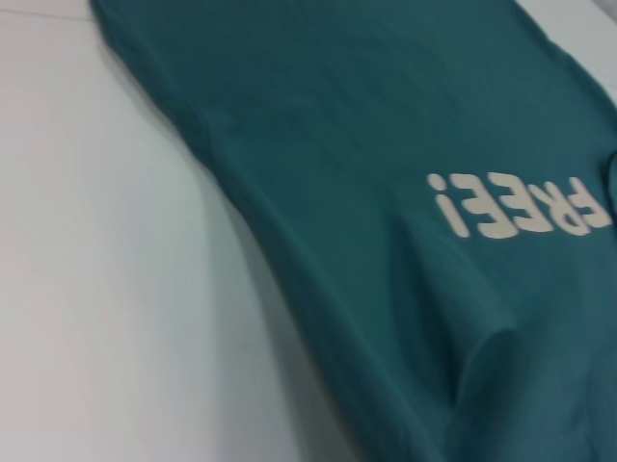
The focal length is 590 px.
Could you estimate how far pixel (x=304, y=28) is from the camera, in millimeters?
467
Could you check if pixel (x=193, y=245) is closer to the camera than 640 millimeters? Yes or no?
Yes
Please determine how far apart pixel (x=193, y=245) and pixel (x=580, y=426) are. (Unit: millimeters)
216
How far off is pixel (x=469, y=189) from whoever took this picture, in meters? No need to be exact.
0.41
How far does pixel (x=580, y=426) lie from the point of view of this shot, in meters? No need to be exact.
0.30
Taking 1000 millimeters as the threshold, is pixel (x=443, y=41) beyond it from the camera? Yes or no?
No
